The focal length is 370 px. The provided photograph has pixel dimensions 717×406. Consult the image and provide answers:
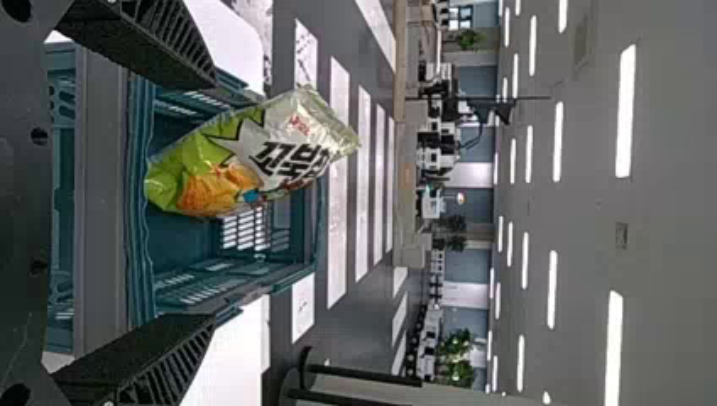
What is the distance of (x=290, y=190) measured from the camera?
44.8 centimetres

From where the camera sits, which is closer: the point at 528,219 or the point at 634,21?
the point at 634,21

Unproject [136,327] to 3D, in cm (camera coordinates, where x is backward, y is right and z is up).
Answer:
(-21.6, -13.2, -7.5)

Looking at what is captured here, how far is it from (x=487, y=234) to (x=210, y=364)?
45.265 ft

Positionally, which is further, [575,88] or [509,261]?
[509,261]

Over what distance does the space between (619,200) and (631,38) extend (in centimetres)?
158.7

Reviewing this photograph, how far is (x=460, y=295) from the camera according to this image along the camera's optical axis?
13.87m

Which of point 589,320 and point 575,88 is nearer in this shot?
point 589,320

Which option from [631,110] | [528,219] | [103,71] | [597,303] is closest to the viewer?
[103,71]

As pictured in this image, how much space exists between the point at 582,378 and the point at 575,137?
3132 mm

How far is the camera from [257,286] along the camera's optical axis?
0.37m

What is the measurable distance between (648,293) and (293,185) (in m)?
3.72

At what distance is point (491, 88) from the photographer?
12.63 m

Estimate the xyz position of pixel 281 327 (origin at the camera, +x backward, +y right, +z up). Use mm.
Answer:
(-2426, -511, -837)

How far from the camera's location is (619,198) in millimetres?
3656

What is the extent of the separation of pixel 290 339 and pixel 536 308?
589.8 cm

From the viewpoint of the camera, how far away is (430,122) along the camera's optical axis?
8960mm

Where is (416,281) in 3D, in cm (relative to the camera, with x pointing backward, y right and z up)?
(-1112.1, 176.1, -243.9)

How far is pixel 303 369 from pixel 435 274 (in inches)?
474.43

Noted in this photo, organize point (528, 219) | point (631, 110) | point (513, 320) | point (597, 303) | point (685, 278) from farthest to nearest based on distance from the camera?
point (513, 320), point (528, 219), point (597, 303), point (631, 110), point (685, 278)

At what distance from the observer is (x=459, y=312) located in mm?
13817

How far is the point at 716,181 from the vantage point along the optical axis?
2348 mm

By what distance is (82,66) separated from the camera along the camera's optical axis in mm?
215
